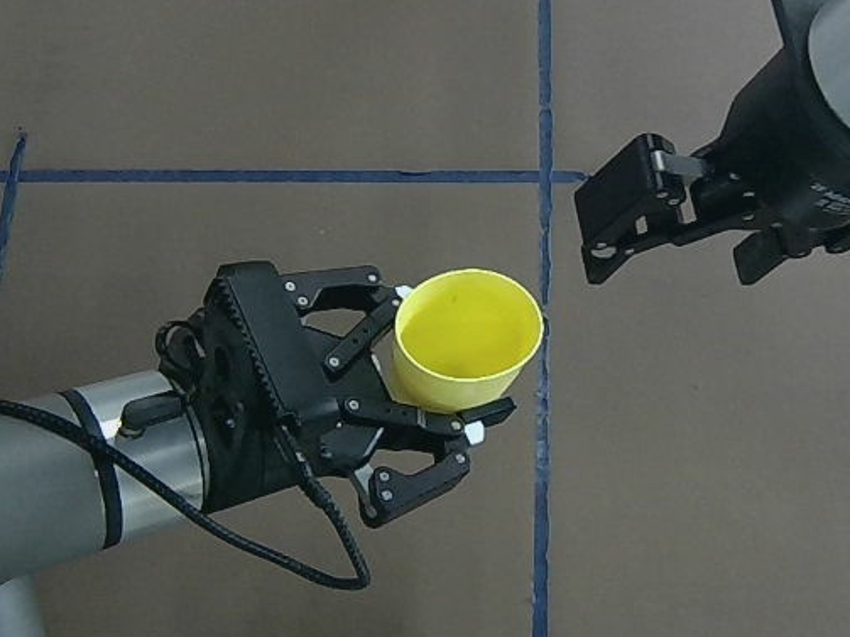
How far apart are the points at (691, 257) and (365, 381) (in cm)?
33.2
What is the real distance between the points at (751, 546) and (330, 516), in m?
0.288
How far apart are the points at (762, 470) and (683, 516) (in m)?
0.065
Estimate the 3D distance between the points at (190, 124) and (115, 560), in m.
0.334
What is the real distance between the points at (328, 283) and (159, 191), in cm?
31.8
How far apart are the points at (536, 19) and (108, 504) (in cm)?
56.2
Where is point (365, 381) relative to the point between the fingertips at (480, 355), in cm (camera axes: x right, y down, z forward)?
-5.6, 1.2, -5.6
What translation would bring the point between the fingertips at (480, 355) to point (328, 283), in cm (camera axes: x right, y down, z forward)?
-7.9, -4.0, -3.8
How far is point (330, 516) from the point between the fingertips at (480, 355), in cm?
20.9
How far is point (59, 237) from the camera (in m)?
0.875
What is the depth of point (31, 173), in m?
0.896
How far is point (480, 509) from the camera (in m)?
0.806
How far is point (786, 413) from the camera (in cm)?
83.2
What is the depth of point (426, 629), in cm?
78.1
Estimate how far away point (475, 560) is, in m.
0.794
